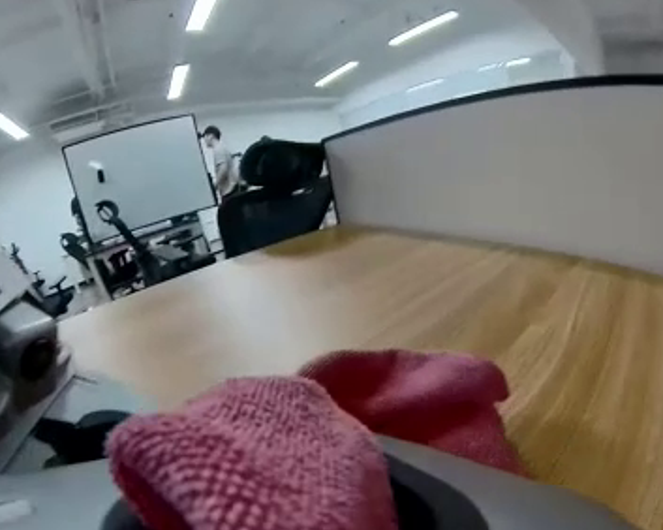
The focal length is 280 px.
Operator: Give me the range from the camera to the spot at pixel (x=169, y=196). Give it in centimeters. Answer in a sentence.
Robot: The spot at pixel (x=169, y=196) lies at roughly 227.8 centimeters from the camera.
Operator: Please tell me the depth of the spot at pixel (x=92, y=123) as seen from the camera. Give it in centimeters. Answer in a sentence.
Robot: The estimated depth of the spot at pixel (x=92, y=123) from the camera is 382.8 centimeters.
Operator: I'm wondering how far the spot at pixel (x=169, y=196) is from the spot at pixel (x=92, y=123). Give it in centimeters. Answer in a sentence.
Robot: The vector from the spot at pixel (x=92, y=123) to the spot at pixel (x=169, y=196) has a length of 372.8 centimeters.
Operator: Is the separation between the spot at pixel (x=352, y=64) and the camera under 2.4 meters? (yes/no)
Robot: No
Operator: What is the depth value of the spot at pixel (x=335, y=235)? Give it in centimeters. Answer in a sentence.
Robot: The camera is separated from the spot at pixel (x=335, y=235) by 69.9 centimeters.
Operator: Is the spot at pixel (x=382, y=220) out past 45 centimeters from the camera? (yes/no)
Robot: Yes
